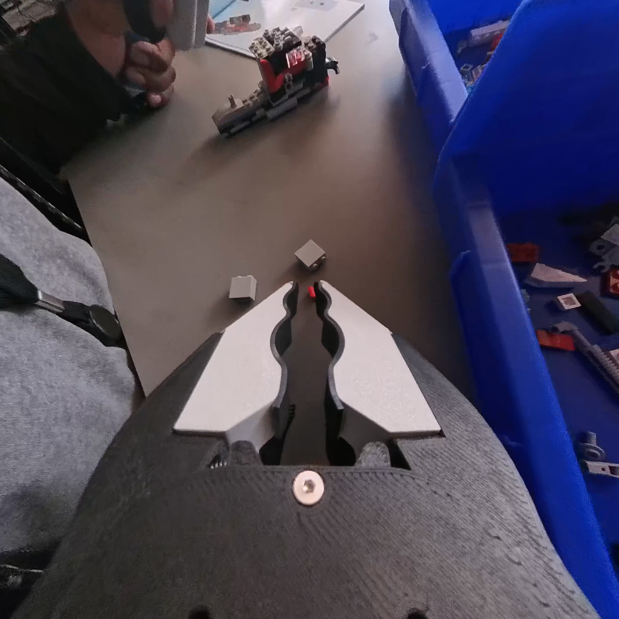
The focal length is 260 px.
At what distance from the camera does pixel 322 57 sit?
0.24 m

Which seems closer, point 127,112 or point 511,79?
point 511,79

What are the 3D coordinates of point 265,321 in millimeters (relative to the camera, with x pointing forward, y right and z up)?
(101, -17, -5)

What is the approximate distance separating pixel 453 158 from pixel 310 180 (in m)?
0.12

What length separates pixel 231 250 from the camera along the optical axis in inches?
8.22

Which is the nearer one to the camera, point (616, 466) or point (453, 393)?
point (453, 393)

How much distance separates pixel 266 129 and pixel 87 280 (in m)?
0.21

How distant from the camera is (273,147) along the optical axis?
0.799ft

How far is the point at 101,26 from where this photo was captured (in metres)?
0.24

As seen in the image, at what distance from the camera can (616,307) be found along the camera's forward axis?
0.459ft

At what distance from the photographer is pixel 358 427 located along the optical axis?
0.224ft

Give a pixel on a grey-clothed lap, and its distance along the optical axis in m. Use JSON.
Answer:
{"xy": [50, 335], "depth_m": 0.146}

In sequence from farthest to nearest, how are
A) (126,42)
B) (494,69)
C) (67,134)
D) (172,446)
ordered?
(67,134), (126,42), (494,69), (172,446)

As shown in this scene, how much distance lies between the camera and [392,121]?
226mm

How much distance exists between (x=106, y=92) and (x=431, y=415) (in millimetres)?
415

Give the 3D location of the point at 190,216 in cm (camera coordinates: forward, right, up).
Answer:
(23.2, -10.6, 8.3)

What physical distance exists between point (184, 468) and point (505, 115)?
0.591 feet

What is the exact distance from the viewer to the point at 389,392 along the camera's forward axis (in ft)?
0.24
